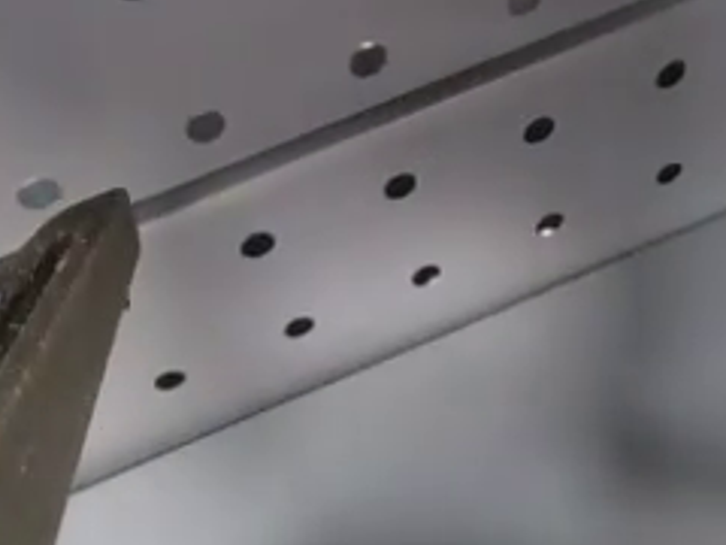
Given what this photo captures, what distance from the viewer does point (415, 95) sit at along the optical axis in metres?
0.163

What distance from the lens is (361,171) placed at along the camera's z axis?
169 mm

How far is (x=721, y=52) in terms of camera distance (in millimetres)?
176

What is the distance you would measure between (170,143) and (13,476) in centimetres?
6.9

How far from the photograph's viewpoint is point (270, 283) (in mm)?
178

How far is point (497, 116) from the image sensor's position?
0.561ft

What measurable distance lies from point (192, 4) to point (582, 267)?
0.098 meters

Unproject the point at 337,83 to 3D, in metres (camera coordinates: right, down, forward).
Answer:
(-0.004, -0.029, 0.156)

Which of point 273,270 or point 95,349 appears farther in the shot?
point 273,270

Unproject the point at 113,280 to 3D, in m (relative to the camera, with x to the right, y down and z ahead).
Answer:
(-0.030, 0.001, 0.125)

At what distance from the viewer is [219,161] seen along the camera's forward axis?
159 mm

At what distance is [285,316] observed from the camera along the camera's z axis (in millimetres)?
184

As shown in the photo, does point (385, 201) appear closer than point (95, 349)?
No

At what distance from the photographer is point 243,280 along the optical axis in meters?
0.175

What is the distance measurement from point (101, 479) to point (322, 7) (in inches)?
4.04

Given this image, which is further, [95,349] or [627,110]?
[627,110]

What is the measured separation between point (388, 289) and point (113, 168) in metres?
0.058

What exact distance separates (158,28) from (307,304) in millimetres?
61

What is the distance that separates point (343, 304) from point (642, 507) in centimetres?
6.4

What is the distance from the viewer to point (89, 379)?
0.383 ft

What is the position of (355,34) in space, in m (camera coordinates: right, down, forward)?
(-0.001, -0.036, 0.151)
